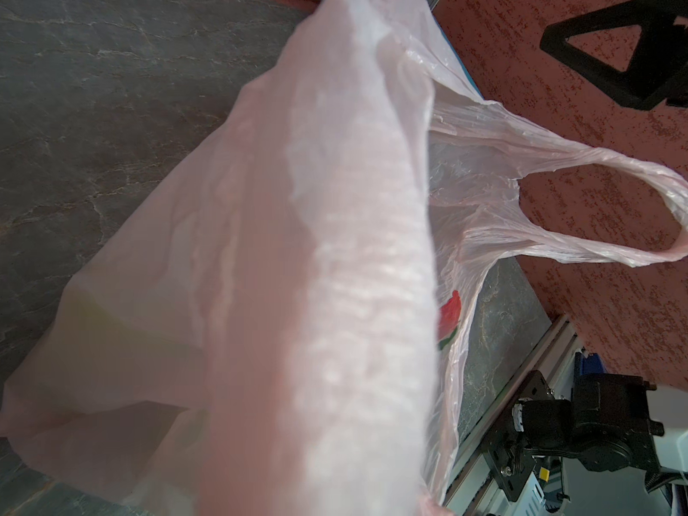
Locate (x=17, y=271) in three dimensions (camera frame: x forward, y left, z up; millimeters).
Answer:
(208, 242, -9)

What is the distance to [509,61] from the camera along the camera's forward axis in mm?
606

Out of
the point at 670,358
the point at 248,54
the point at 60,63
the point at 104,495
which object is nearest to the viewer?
the point at 104,495

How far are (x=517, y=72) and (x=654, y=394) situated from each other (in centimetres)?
56.9

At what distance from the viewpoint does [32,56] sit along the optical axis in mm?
266

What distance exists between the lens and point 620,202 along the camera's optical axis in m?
0.533

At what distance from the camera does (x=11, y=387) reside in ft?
0.589

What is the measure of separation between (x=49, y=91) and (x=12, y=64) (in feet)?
0.108

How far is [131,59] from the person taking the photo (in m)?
0.320

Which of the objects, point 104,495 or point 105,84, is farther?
point 105,84

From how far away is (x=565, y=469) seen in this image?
447 mm

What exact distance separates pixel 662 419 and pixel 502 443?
16.4 centimetres

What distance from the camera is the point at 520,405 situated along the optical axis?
418mm

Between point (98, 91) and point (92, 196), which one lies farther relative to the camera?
point (98, 91)

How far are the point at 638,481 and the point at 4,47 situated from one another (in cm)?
106.0

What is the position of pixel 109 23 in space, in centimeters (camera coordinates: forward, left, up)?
(32.1, 26.7, 25.0)

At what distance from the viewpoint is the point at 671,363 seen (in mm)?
534

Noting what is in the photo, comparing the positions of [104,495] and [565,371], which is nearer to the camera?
[104,495]

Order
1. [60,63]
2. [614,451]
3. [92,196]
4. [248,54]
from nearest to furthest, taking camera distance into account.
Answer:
[92,196] < [60,63] < [614,451] < [248,54]

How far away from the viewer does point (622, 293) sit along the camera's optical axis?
0.561 meters

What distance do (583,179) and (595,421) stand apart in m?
0.435

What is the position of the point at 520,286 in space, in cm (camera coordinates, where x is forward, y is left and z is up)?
(59.4, -35.6, -5.3)

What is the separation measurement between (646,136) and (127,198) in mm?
751
